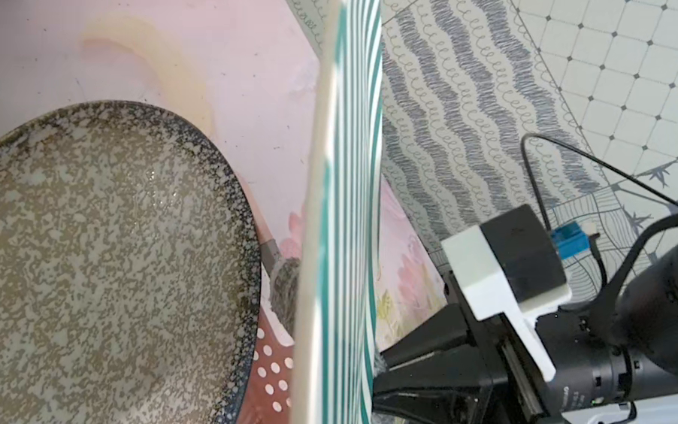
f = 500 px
> Tell me if the point at <416, 161> is beyond 60 in from the camera.
No
> how much farther is the point at <246, 104> compared to the point at <241, 389>
6.6 in
> How far away does the point at <240, 64> sit from the point where this was shot?
22.9 in
